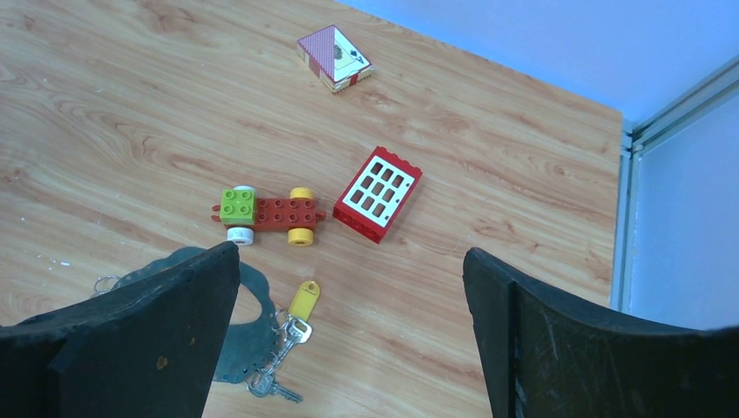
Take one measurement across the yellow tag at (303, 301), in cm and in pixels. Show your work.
Physical size: about 4.1 cm
Edges: (296, 317), (314, 281)
Size in the image = sqrt((314 - 296)^2 + (317 - 281)^2) = 40 px
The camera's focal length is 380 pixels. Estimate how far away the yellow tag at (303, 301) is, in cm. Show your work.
Depth = focal length * physical size / size in the image = 380 * 4.1 / 40 = 38.9 cm
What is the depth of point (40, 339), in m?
0.059
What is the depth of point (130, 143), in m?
0.437
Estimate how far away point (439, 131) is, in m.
0.509
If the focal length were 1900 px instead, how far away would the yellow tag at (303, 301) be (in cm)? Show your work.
Depth = focal length * physical size / size in the image = 1900 * 4.1 / 40 = 194.7 cm
